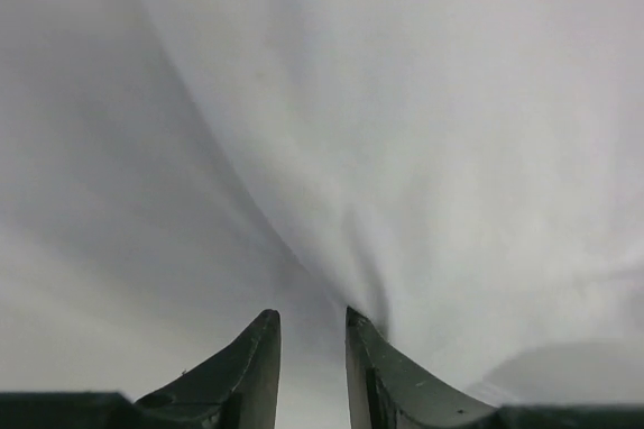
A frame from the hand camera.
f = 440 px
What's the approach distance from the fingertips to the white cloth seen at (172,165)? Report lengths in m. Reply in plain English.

Roughly 0.024 m ahead of the tips.

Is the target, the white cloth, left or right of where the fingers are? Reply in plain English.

For the white cloth, it's left.

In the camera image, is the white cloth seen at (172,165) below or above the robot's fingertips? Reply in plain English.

In the camera image, the white cloth seen at (172,165) is above the robot's fingertips.

